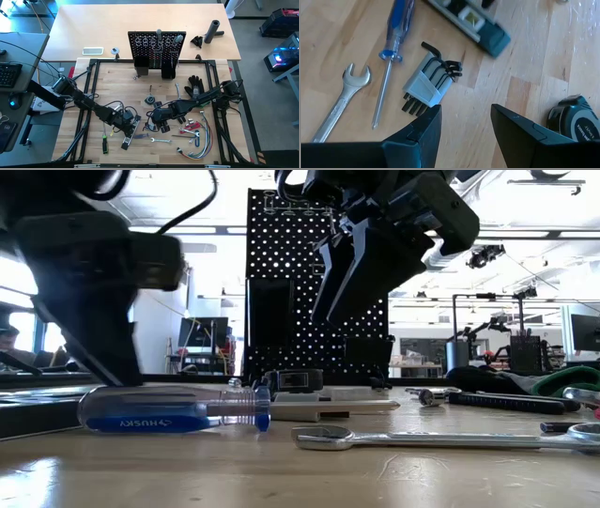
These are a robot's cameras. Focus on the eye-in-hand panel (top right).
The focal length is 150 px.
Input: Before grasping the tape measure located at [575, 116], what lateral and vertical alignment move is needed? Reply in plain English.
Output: To face the tape measure located at [575, 116] head-on, the hand should translate 0.125 m right and 0.037 m down.
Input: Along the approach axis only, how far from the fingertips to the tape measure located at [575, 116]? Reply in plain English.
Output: Depth-wise, along the approach, the tape measure located at [575, 116] lies in front of the fingers by 0.049 m.
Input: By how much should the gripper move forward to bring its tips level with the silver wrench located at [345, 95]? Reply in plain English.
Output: Along the gripper's pointing direction, the silver wrench located at [345, 95] lies ahead of the fingertips by 0.053 m.
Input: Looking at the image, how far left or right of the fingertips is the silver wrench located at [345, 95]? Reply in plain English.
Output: The left-right offset of the silver wrench located at [345, 95] with respect to the end effector is 0.128 m left.
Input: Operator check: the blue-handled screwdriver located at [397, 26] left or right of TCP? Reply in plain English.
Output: Horizontally, the blue-handled screwdriver located at [397, 26] is offset from the gripper to the left.
